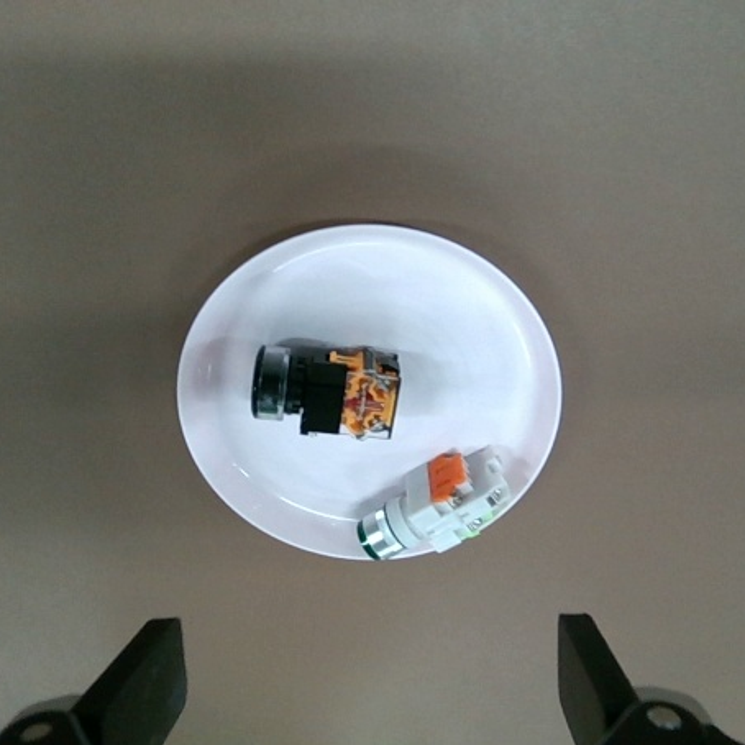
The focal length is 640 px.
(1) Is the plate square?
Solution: No, the plate is round.
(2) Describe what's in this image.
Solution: Two push-button switch assemblies, one black and amber and one white and orange, sit on a white plate on a plain surface, with two dark gripper fingers at the bottom edge.
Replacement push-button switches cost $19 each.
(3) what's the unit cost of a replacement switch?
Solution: It's $19 each.
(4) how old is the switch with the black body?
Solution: Can't tell from a photo.
(5) Hey, is the orange switch @ [325, 391] within 20 cm of your fingertips right now?
Solution: yes
